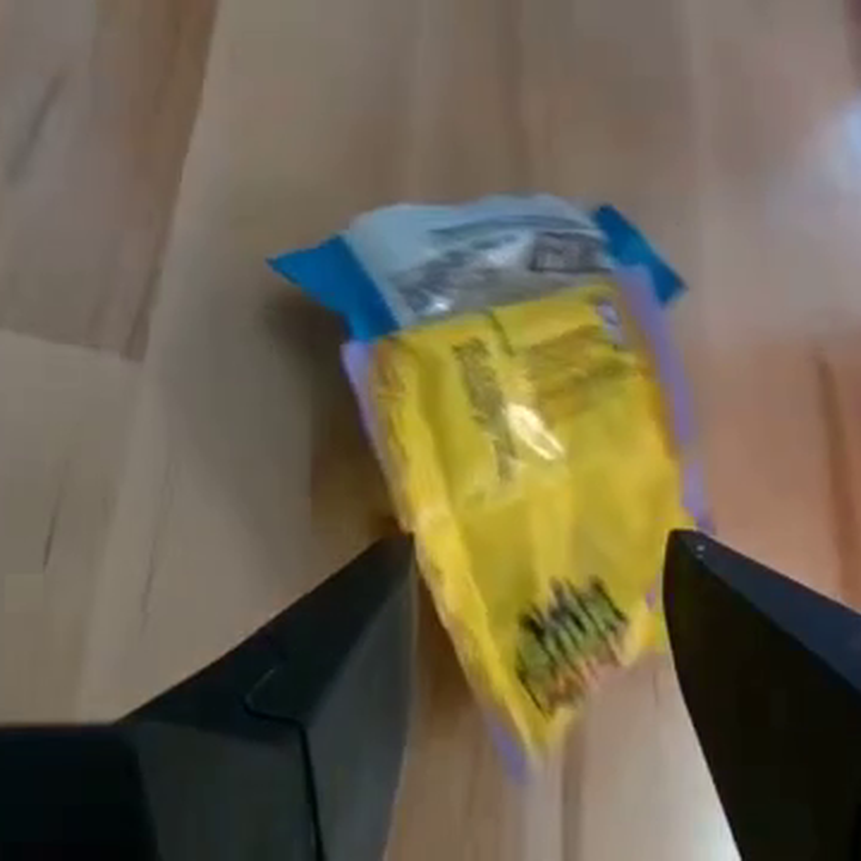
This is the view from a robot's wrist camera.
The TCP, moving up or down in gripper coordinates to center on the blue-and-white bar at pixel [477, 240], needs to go 0.04 metres up.
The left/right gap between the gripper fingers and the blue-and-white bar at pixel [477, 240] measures 0.01 metres to the left.
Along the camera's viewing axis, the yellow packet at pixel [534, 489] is 0.14 metres out.
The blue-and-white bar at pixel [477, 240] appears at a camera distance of 0.15 metres.
